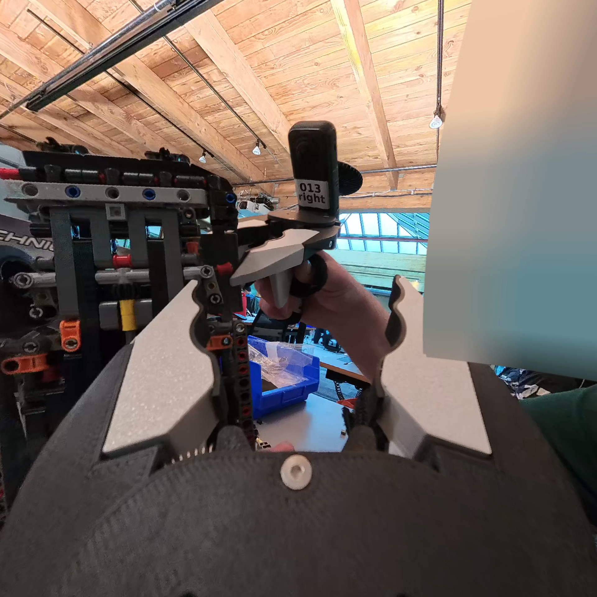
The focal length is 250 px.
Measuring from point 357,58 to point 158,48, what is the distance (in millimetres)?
2188

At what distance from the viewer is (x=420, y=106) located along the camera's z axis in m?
2.803

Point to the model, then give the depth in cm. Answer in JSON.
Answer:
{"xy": [106, 258], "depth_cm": 12.9}

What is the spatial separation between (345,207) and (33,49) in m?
4.506

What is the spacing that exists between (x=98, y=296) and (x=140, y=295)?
19mm

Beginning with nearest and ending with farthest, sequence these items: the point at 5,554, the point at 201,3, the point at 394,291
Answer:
the point at 5,554 < the point at 394,291 < the point at 201,3

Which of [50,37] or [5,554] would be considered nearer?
[5,554]

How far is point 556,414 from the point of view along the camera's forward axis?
10.50 inches

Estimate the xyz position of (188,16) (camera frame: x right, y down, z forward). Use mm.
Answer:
(-837, -2146, 1907)

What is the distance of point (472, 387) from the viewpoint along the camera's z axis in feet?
0.230

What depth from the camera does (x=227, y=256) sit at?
152 millimetres

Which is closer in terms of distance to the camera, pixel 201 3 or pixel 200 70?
pixel 201 3

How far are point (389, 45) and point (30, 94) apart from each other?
4.343 meters

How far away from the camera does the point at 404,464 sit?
5.0 cm

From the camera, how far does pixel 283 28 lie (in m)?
2.269

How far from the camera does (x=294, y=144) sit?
236 mm

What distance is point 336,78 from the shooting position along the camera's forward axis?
266.0 centimetres

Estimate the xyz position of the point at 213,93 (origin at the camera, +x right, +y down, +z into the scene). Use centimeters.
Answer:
(-107.5, -260.1, 317.7)
